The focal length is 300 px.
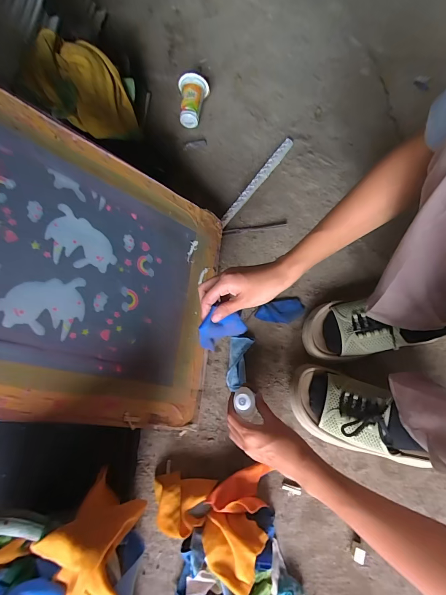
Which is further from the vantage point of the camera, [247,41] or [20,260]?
[247,41]

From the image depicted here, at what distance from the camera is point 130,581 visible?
0.254 metres

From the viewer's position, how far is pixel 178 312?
467mm

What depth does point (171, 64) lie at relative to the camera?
0.801 meters

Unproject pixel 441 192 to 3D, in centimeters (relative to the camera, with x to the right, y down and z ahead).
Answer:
(16.2, -7.8, 22.2)

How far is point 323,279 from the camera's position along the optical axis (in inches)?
22.25

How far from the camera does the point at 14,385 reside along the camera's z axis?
1.038 ft

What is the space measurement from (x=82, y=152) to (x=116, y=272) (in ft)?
0.570

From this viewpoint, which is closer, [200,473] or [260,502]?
[260,502]

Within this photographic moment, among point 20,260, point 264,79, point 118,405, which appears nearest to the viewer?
point 20,260

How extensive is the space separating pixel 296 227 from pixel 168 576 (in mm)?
608

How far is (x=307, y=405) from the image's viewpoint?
1.515 ft

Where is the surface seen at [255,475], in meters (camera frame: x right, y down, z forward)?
(0.046, 0.255, 0.432)

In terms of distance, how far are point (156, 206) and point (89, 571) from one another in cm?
44.1

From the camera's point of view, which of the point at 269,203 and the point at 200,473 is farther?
the point at 269,203

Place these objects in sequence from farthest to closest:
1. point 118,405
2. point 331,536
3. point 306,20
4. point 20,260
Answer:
point 306,20
point 331,536
point 118,405
point 20,260

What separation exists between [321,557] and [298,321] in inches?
13.52

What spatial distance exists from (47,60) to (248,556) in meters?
0.826

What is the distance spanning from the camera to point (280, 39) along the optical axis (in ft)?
2.618

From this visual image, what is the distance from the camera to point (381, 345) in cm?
46.8

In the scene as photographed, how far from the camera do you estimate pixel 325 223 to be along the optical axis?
351 millimetres

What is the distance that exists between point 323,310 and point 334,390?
13.6 centimetres

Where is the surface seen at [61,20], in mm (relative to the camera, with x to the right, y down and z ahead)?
(-336, -576, 626)
